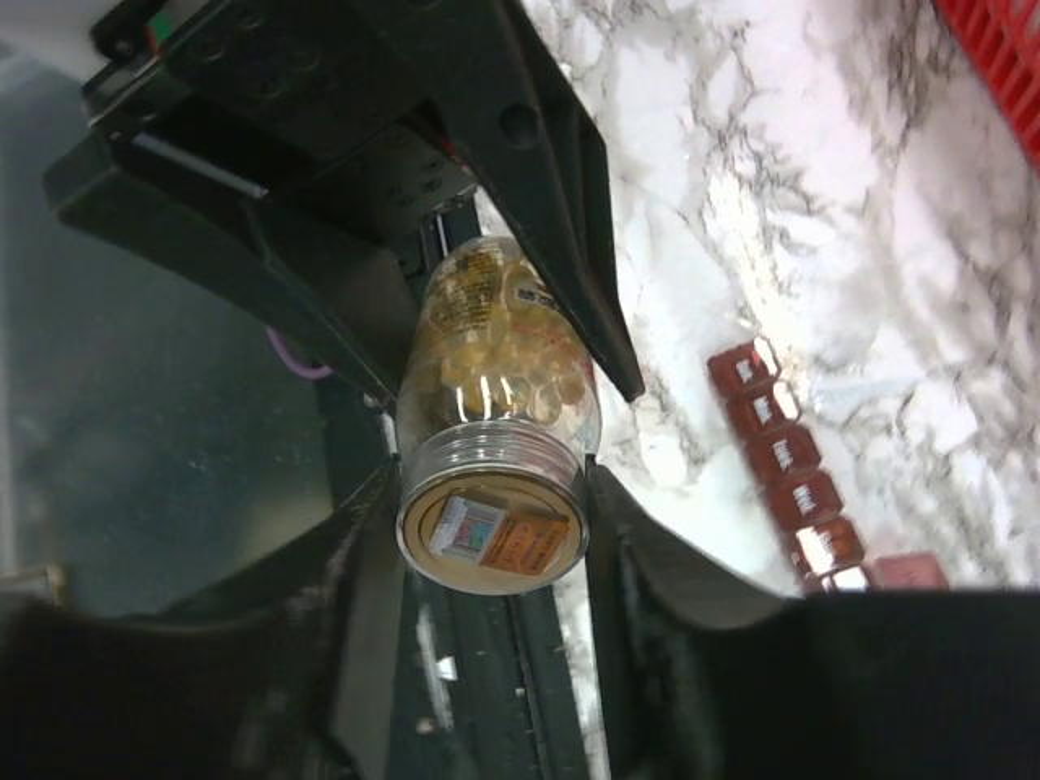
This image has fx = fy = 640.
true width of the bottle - 0.048 m.
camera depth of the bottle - 0.130 m.
